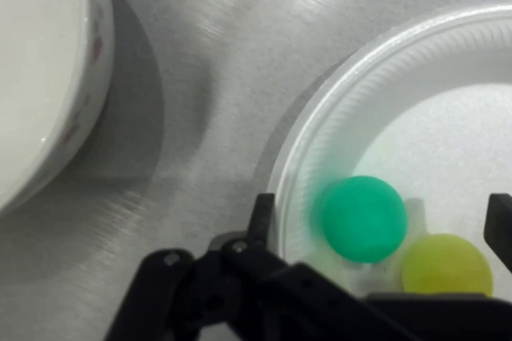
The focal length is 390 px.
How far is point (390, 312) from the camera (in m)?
0.090
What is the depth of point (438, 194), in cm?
20.6
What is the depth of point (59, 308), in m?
0.215
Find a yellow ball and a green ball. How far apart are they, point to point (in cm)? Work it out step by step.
Yellow ball: pixel (447, 264), depth ≈ 18.4 cm
Green ball: pixel (364, 219), depth ≈ 18.0 cm
Offset in the image plane ≈ 4.5 cm
Depth offset = 18.4 − 18.0 = 0.4 cm
Total distance = √(offset in the image plane² + depth offset²) = √(4.5² + 0.4²) = 4.5 cm
